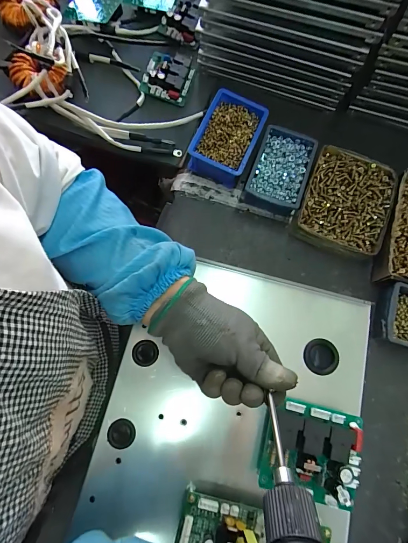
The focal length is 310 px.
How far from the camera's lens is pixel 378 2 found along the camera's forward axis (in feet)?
1.45

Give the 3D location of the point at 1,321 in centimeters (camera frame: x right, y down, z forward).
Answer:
(-11.3, 2.8, 17.2)

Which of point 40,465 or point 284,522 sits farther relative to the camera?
point 40,465

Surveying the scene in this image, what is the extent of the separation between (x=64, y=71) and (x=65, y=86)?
0.03m

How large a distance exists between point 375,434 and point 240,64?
67.5 cm

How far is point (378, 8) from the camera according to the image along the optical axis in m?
0.45

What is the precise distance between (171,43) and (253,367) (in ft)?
2.13

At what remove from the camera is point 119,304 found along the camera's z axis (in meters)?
0.28

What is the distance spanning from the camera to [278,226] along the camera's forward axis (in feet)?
1.80

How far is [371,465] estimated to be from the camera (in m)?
0.46

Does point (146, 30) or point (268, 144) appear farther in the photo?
point (146, 30)

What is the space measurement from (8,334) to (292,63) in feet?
2.02

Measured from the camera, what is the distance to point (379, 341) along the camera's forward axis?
500 millimetres

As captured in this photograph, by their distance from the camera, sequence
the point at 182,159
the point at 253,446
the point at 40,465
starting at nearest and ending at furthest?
the point at 40,465 < the point at 253,446 < the point at 182,159

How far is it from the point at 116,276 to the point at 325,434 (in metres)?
0.26

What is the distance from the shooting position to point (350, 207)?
20.81 inches

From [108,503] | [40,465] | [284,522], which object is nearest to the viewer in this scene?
[284,522]

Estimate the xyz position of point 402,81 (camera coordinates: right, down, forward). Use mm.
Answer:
(347, -332, 535)

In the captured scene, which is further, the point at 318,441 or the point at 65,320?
the point at 318,441

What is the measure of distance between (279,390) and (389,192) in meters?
0.45

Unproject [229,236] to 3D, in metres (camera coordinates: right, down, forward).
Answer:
(0.044, -0.061, 0.532)

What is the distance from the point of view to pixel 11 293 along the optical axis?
0.17 meters

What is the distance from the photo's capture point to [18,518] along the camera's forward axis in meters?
0.20
